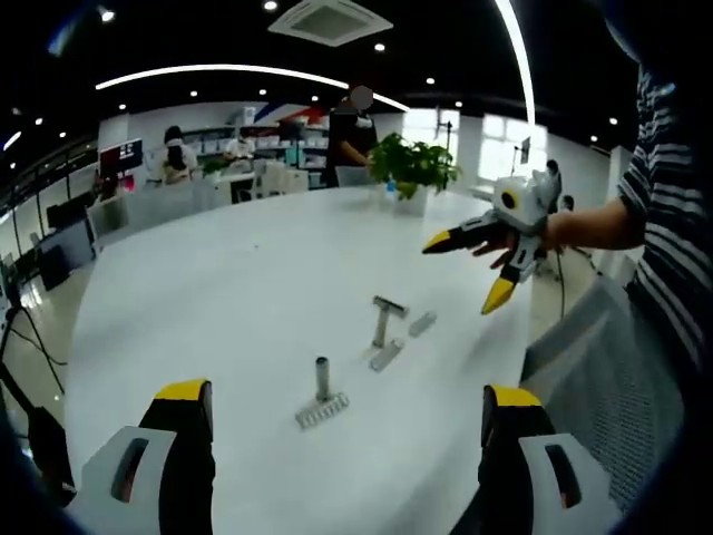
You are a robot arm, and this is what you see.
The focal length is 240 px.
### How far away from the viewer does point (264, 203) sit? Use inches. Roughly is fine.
39 in

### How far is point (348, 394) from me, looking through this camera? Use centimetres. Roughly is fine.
22 cm

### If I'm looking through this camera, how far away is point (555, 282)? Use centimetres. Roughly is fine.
208 cm

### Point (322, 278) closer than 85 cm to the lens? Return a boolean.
True

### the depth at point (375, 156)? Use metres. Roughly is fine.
0.89 m

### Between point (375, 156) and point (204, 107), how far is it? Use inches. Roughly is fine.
178 in

